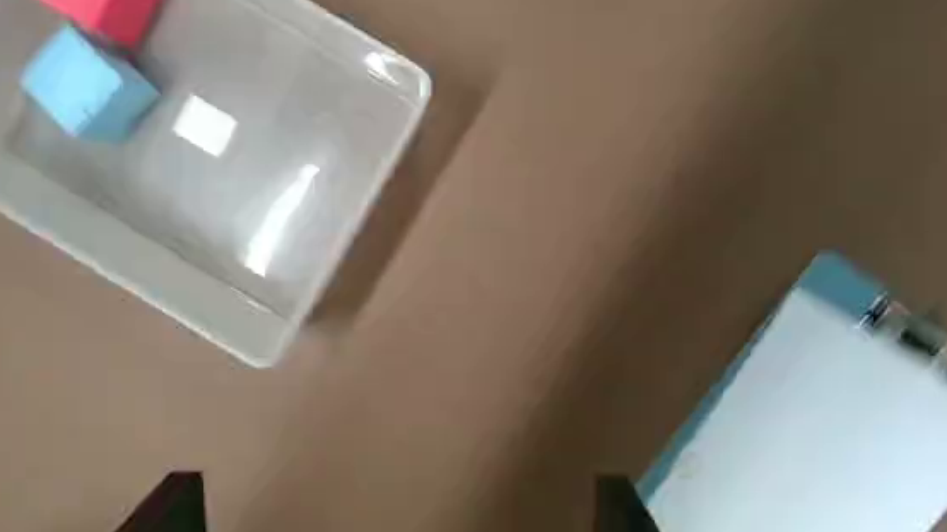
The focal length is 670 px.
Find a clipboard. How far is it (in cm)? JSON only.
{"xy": [833, 443], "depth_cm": 55.8}
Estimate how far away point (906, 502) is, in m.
0.560
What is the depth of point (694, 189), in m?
0.543
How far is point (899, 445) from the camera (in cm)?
55.4
